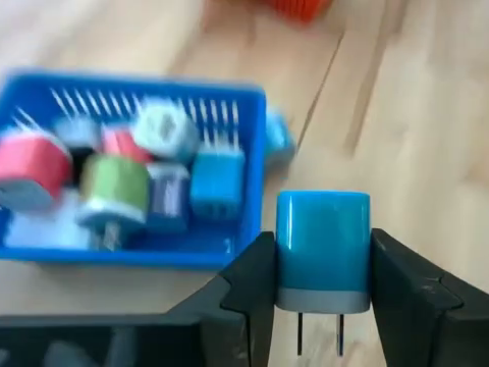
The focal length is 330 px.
Q1. width of the small teal-blue block at pixel (x=217, y=174)?
A1. 3.1 cm

Q2. Checking: how far is the small teal-blue block at pixel (x=217, y=174) from my camera right now?
A2. 20.5 cm

Q3. The blue tray at pixel (x=26, y=100) is how far from the camera?
A3. 19.7 cm

